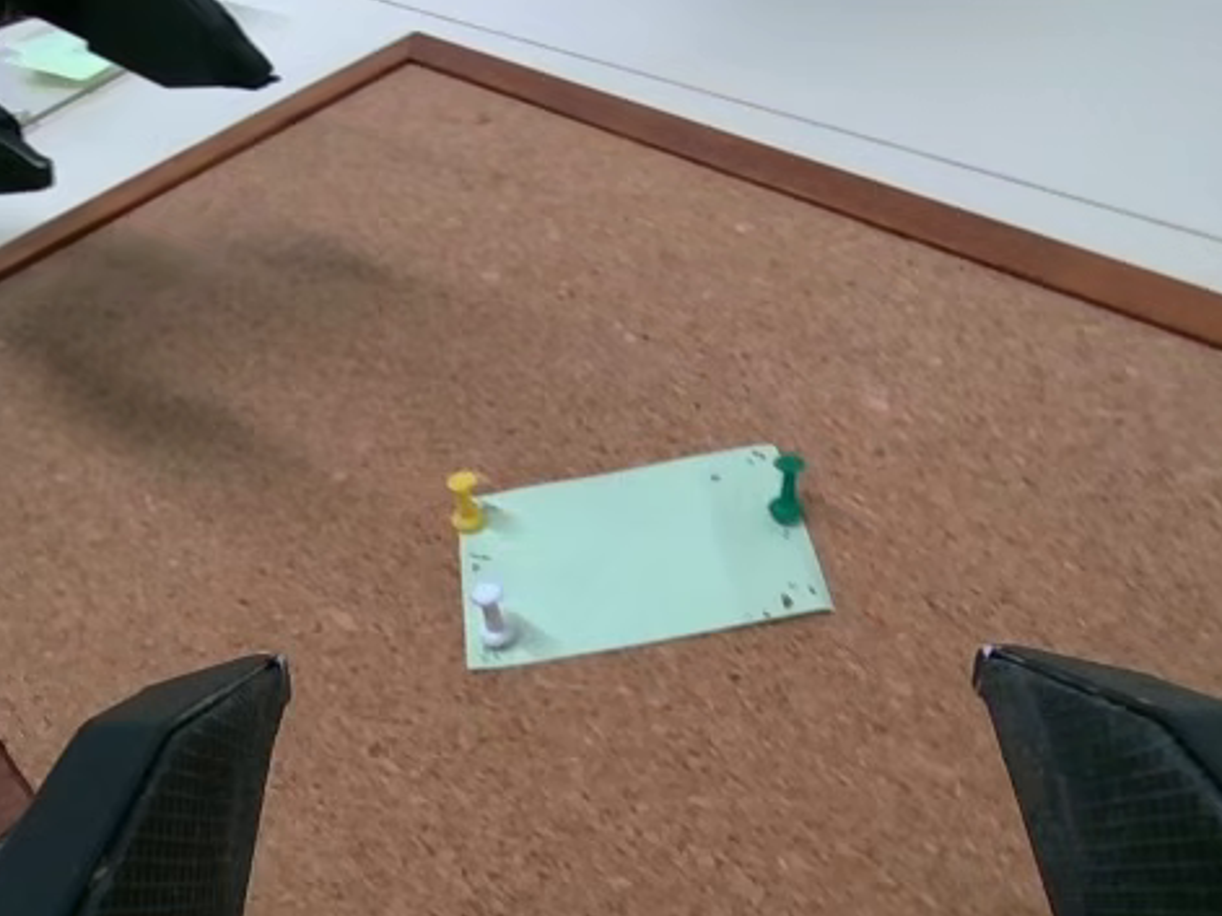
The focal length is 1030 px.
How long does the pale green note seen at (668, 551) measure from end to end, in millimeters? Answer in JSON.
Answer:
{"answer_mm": 74}
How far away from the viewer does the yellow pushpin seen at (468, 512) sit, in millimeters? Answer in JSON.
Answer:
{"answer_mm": 231}
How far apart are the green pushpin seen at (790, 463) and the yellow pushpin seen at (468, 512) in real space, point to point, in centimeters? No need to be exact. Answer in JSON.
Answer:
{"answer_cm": 7}
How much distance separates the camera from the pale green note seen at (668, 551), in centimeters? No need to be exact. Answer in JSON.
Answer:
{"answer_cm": 22}
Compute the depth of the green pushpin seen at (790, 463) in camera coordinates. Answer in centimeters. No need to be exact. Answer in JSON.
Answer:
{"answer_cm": 22}
